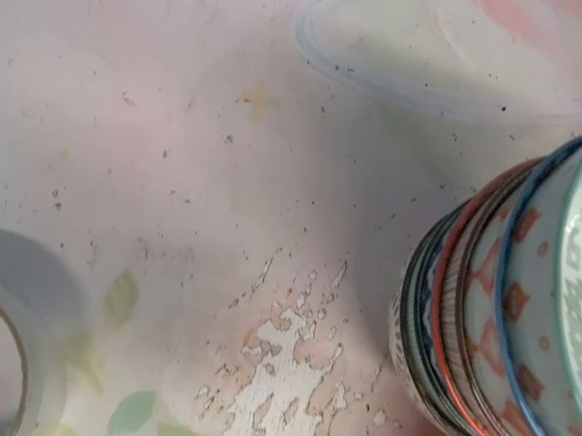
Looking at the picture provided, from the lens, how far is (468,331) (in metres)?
0.159

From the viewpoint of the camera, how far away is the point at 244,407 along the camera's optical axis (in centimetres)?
23.2

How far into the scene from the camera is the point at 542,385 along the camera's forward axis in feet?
0.426

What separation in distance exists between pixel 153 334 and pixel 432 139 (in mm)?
207

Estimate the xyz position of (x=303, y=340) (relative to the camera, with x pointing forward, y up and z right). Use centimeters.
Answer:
(25.2, -6.5, 0.6)

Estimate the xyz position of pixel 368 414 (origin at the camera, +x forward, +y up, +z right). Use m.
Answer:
(0.249, -0.103, 0.043)

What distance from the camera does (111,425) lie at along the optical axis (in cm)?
21.2

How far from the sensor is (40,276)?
226 millimetres

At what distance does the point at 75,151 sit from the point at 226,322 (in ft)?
0.388

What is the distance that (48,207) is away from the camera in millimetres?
239

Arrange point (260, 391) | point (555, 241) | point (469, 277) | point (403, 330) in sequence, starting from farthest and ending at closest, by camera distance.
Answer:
point (260, 391) > point (403, 330) > point (469, 277) > point (555, 241)

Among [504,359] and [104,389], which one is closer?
[504,359]

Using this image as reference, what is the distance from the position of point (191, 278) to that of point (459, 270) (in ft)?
0.451

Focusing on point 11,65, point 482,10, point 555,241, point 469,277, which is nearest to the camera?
point 555,241

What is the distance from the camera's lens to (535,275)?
13.5 centimetres

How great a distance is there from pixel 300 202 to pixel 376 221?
48 mm

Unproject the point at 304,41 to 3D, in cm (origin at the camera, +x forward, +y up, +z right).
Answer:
(31.4, 9.8, 0.6)

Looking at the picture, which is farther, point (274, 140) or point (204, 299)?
point (274, 140)

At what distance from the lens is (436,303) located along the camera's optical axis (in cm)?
18.0

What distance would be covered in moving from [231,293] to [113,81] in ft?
0.429

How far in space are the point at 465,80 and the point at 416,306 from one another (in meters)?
0.195

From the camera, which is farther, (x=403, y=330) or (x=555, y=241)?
(x=403, y=330)

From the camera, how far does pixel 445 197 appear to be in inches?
12.04
